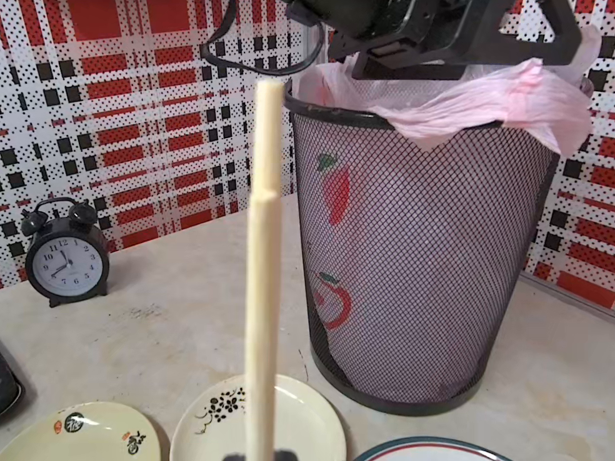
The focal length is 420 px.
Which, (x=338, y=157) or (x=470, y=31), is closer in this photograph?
(x=470, y=31)

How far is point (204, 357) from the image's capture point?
46.9 cm

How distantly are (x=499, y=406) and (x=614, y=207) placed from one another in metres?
0.296

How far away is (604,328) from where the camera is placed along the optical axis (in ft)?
1.748

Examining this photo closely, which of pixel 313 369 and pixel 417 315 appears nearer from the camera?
pixel 417 315

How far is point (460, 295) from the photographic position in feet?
1.167

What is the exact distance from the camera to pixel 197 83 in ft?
2.407

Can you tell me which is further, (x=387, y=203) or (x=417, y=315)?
(x=417, y=315)

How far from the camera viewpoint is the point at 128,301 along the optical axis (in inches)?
22.03

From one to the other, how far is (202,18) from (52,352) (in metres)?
0.540

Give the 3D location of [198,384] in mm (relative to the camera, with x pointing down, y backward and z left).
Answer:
(154, -434, 118)

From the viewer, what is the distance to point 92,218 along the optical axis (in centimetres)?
54.3

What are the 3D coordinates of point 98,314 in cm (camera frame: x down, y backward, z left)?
(10.6, -53.2, 28.3)

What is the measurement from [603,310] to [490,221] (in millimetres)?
361

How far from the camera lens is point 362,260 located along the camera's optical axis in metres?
0.355

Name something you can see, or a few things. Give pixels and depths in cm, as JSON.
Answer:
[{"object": "bin", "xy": [422, 273], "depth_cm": 34.4}]

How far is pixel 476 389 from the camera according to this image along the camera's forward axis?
43.9cm

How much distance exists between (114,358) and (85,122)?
1.204ft
